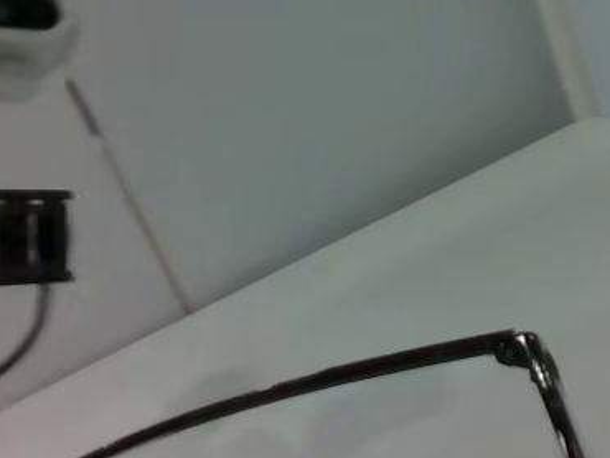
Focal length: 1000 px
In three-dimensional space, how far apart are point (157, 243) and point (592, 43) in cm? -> 39.0
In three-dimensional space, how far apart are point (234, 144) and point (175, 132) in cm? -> 4.7
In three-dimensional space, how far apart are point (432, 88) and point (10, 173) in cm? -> 33.1
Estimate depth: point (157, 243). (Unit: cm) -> 79.1
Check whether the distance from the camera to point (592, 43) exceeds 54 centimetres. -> Yep.
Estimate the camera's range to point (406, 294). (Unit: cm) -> 71.2
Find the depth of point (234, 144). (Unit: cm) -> 77.5
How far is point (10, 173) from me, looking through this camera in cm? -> 73.5
